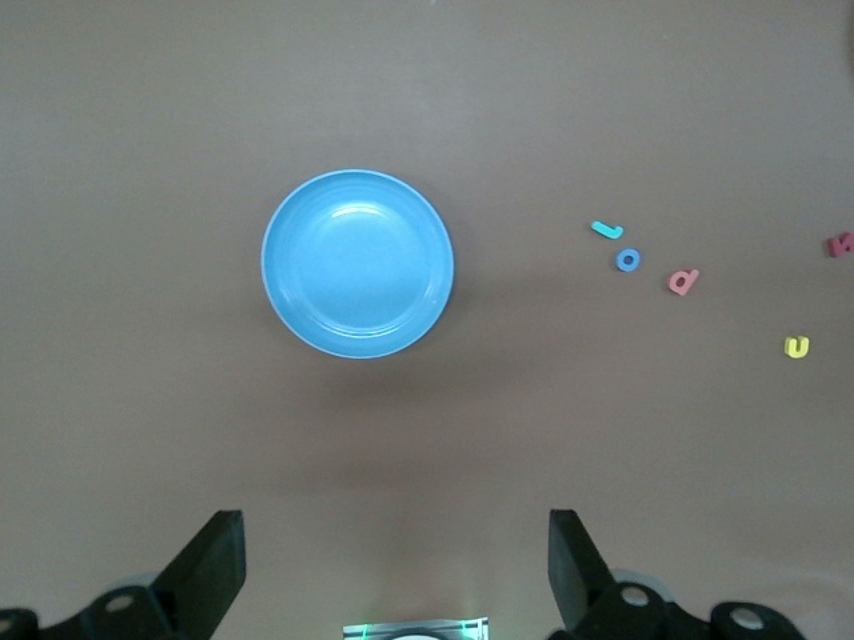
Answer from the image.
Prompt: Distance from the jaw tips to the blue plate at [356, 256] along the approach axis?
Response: 39.7 cm

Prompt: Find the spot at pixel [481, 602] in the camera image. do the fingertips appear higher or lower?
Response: Higher

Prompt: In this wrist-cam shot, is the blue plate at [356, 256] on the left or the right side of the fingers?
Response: Left

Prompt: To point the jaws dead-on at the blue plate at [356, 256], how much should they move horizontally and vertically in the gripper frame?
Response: 6.9 cm to the left and 10.2 cm up

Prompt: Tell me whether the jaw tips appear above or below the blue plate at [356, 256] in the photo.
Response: Below

